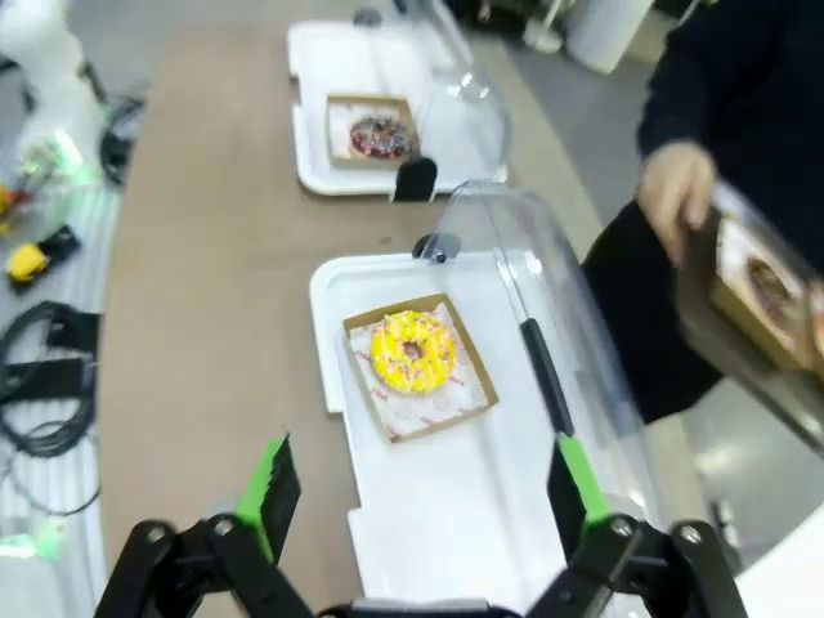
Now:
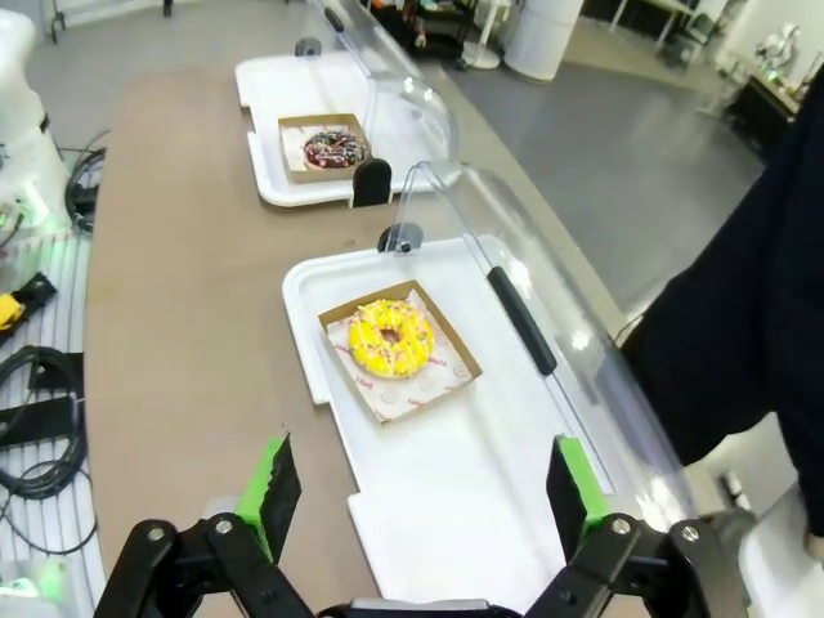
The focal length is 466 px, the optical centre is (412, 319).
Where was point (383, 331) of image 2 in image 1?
[406, 344]
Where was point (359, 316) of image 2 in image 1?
[384, 326]
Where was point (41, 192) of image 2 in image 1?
[75, 140]
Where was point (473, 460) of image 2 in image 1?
[476, 487]
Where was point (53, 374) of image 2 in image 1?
[69, 332]
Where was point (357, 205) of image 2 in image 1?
[397, 200]
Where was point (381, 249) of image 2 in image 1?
[416, 255]
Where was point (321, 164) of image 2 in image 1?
[366, 152]
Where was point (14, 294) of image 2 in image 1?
[40, 244]
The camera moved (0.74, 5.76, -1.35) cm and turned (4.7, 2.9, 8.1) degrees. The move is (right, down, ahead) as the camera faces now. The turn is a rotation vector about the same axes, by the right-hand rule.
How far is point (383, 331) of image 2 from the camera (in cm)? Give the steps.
In image 1: (406, 344)
Lens distortion: small
With the camera's turn undone = (406, 344) rotated by (-4.7, -2.9, -8.1) degrees = (389, 385)
Parallax in y = 385 - 331 = 54 px
Pixels from centre = 385 - 319 = 66 px
Depth = (focal length · move down - pixels from centre · move ahead) / parallax = (466 · 5.76 - 66 · (-1.35)) / 54 = (2684.16 - (-89.1)) / 54 = 2773.26 / 54 = 51.4 cm
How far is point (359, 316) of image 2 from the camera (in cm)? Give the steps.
In image 1: (384, 326)
Lens distortion: small
With the camera's turn undone = (384, 326) rotated by (-4.7, -2.9, -8.1) degrees = (364, 370)
Parallax in y = 370 - 316 = 54 px
Pixels from centre = 370 - 319 = 51 px
Depth = (focal length · move down - pixels from centre · move ahead) / parallax = (466 · 5.76 - 51 · (-1.35)) / 54 = (2684.16 - (-68.85)) / 54 = 2753.01 / 54 = 51.0 cm
